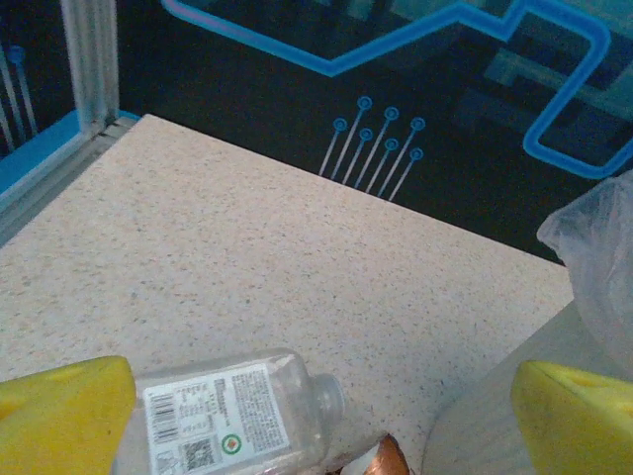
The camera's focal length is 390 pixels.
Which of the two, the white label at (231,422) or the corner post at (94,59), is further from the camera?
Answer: corner post
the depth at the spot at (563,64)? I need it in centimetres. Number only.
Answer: 42.2
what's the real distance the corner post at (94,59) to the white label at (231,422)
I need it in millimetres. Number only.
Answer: 466
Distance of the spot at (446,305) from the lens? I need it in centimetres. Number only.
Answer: 46.4
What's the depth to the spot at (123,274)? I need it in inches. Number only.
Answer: 14.0
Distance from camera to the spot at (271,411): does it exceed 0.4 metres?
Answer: no
